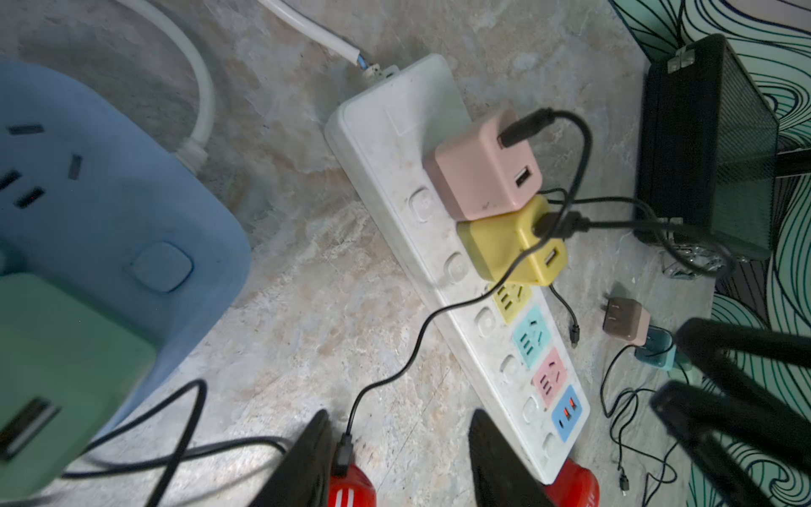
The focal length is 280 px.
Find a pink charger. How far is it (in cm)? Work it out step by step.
Position in the image: (485, 178)
Opposite edges: (439, 195), (530, 146)
Span in pixels = sqrt((530 - 439)^2 + (195 - 146)^2) = 103 px
True span ≈ 4.9 cm
Depth = focal length * true span / span in pixels = 280 * 4.9 / 103 = 13.3 cm
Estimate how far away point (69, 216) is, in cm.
9.4
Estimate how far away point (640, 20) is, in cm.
32.9
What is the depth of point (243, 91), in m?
0.139
